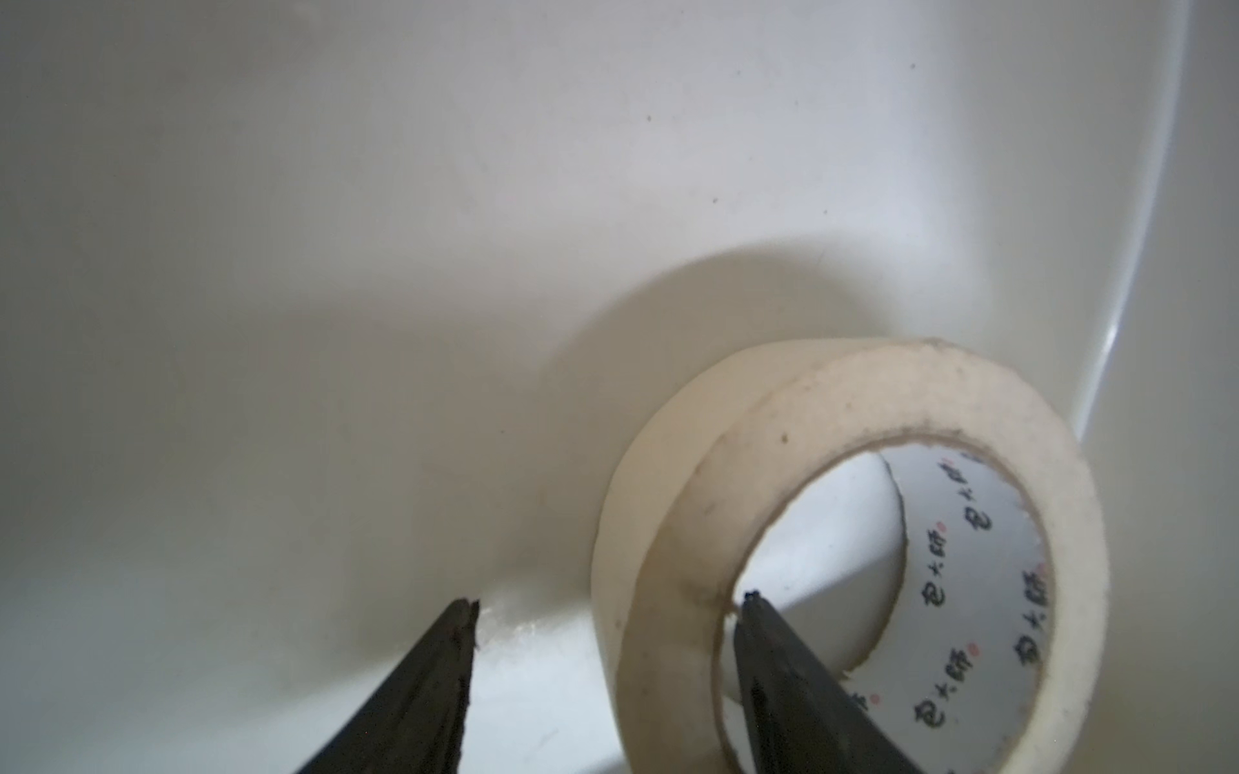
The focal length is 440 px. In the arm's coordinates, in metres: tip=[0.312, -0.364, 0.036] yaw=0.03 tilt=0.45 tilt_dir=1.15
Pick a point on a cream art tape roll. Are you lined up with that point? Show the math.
Cream art tape roll: pixel (974, 678)
Spot straight below the gripper: (615, 625)
Error right in the picture ≈ 0.087 m
Error up in the picture ≈ -0.019 m
Picture right, in the arm's axes = (cos(yaw), sin(yaw)) = (cos(0.03), sin(0.03)) = (1.000, 0.030)
Picture up, in the arm's axes = (-sin(yaw), cos(yaw)) = (-0.030, 1.000)
Move = error right * picture right + error up * picture up = 0.087 * (1.000, 0.030) + (-0.019) * (-0.030, 1.000) = (0.088, -0.016) m
New position = tip + move = (0.312, -0.364) + (0.088, -0.016) = (0.400, -0.380) m
Distance to move = sqrt(0.088^2 + (-0.016)^2) = 0.089 m
Lined up (within 0.02 m)? 0.089 >= 0.02, so no
